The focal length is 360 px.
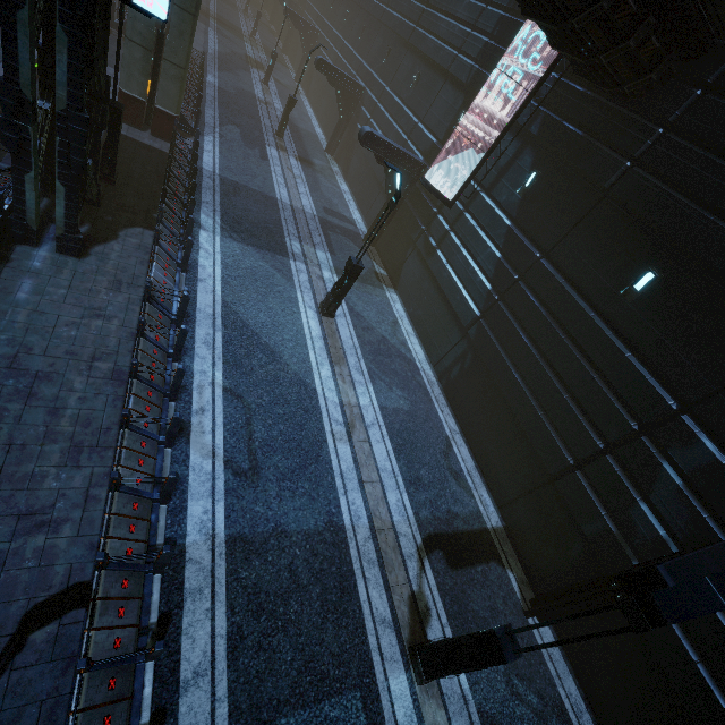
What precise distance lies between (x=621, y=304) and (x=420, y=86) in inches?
673

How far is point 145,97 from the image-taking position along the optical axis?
14.9m

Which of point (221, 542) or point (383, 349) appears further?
point (383, 349)

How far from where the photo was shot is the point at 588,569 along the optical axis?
952 cm

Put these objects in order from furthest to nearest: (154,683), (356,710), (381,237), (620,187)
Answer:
(381,237)
(620,187)
(356,710)
(154,683)

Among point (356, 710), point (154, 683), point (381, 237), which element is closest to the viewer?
point (154, 683)

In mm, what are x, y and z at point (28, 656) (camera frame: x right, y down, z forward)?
(-4623, 4074, 5023)

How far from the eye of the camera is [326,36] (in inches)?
1356

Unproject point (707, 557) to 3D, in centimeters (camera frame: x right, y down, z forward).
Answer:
(615, 348, 646)

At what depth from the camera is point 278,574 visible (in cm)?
730

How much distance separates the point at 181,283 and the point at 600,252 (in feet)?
40.8

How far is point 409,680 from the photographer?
733 cm

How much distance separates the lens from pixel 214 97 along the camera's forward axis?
22797 millimetres

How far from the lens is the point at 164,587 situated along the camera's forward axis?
625 cm

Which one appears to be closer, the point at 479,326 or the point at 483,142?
the point at 479,326

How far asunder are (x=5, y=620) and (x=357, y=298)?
13.5 m

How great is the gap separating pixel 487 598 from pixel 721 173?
11.7m

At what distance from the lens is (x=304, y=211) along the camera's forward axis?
1900cm

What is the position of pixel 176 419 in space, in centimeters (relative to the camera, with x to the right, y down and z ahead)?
(-360, 110, 700)

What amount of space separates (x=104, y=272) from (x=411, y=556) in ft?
36.3

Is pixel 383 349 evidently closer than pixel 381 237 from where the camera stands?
Yes

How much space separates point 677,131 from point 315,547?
1371 centimetres

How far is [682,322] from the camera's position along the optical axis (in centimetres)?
870
